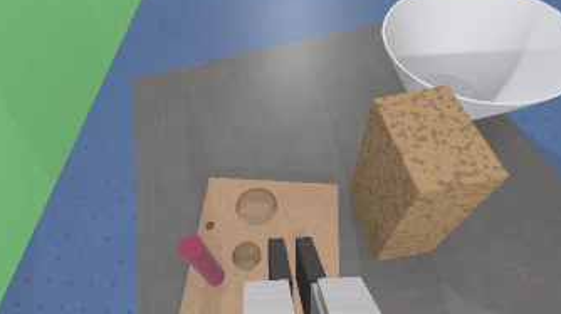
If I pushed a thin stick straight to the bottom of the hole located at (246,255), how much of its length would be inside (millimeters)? 8
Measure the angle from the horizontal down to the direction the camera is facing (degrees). 57
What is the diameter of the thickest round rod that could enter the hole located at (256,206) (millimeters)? 35
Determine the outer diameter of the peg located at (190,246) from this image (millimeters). 15
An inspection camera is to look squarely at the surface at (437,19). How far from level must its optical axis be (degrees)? 30
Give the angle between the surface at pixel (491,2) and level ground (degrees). 62
